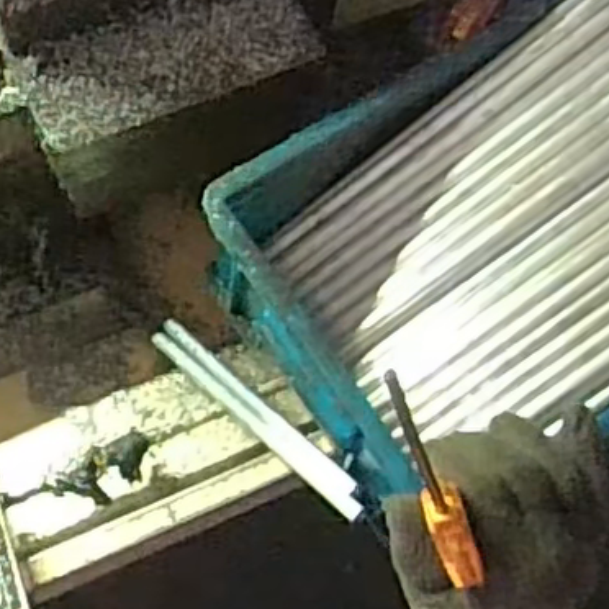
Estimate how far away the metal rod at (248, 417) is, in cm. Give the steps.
Endpoints: (159, 330), (364, 511)
True size: about 19.1 cm
Size in pixels = sqrt((364 - 159)^2 + (511 - 330)^2) = 273 px
Focal length: about 990 px
Depth = focal length * true size / size in pixels = 990 * 19.1 / 273 = 69.3 cm
